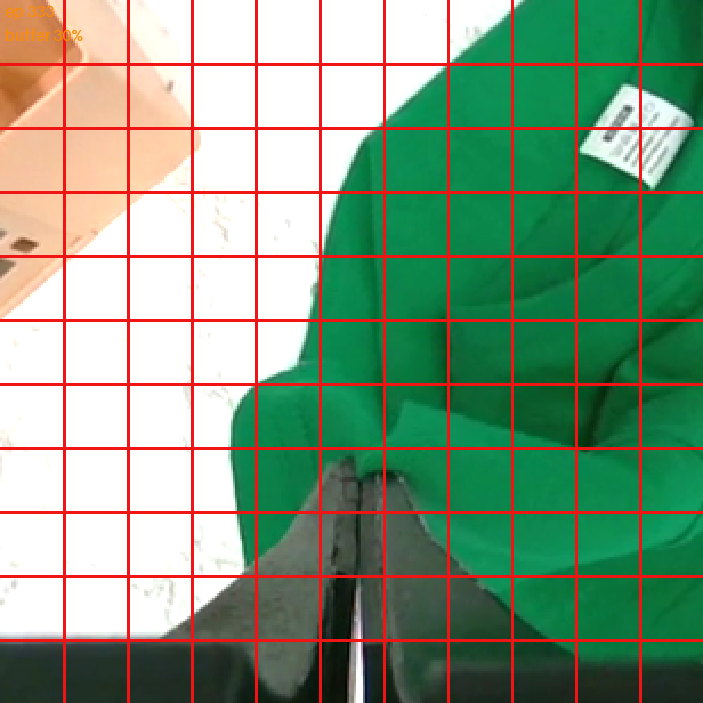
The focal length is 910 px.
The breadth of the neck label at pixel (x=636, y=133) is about 1.3 inches.
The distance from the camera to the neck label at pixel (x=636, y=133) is 13.1 inches.
